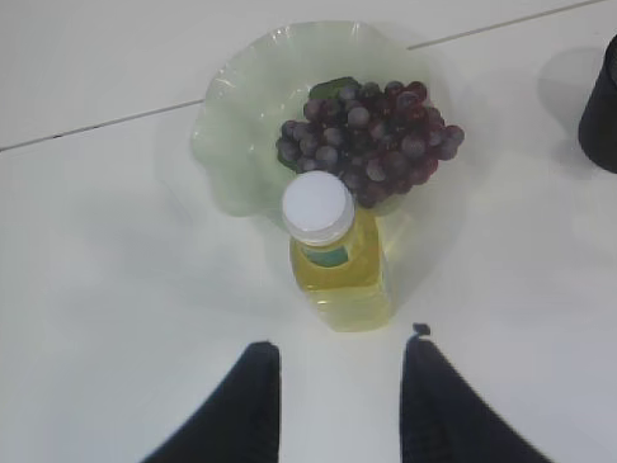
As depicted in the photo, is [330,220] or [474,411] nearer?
[474,411]

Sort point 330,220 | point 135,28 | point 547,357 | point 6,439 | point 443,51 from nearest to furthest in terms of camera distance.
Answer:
1. point 330,220
2. point 547,357
3. point 6,439
4. point 443,51
5. point 135,28

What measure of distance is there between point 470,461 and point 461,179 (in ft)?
1.645

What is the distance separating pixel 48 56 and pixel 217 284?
356 millimetres

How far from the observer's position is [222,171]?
0.563 metres

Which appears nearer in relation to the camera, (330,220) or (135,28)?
(330,220)

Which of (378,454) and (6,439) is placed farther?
(6,439)

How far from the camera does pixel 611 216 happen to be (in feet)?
1.706

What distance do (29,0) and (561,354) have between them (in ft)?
2.301

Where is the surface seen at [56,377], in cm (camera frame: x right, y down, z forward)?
(-22.4, 13.0, 57.0)

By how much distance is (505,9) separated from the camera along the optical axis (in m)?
0.618

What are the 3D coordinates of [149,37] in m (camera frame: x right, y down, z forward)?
(-0.177, -0.216, 0.699)

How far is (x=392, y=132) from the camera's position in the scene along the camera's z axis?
492 mm

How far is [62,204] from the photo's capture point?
2.093 ft

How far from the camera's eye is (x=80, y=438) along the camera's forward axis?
0.545 m

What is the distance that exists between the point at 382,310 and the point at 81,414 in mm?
279

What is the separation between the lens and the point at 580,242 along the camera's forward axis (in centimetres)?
51.7

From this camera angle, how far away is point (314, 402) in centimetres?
51.4

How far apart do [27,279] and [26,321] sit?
0.137 ft

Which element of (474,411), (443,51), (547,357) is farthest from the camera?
(443,51)

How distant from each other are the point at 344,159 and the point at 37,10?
1.508 ft

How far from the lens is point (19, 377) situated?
578 millimetres

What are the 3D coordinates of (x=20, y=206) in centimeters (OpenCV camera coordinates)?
(-29.1, -2.6, 64.8)
